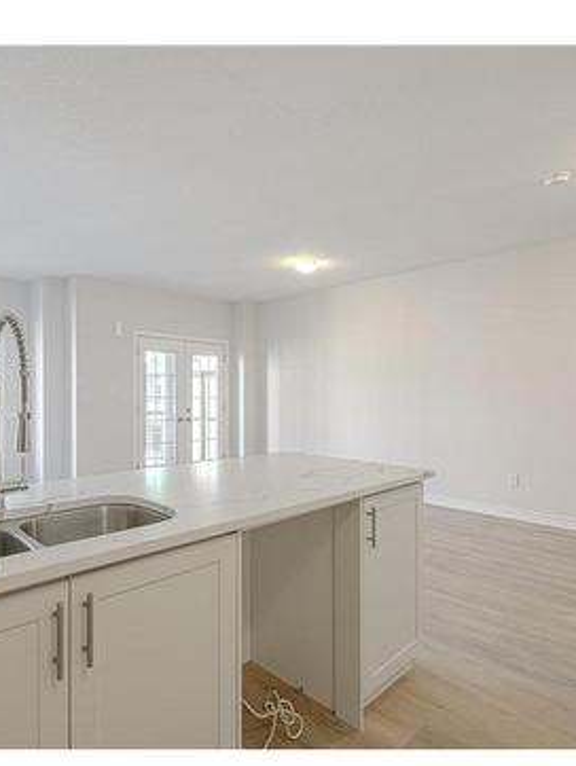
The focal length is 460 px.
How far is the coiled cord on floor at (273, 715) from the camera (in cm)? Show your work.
Edges: (272, 689), (296, 741)
Actual size ≈ 21.5 cm
Apparent size = sqrt((296 - 272)^2 + (741 - 689)^2) = 57 px
Depth = focal length * actual size / apparent size = 460 * 21.5 / 57 = 173.5 cm
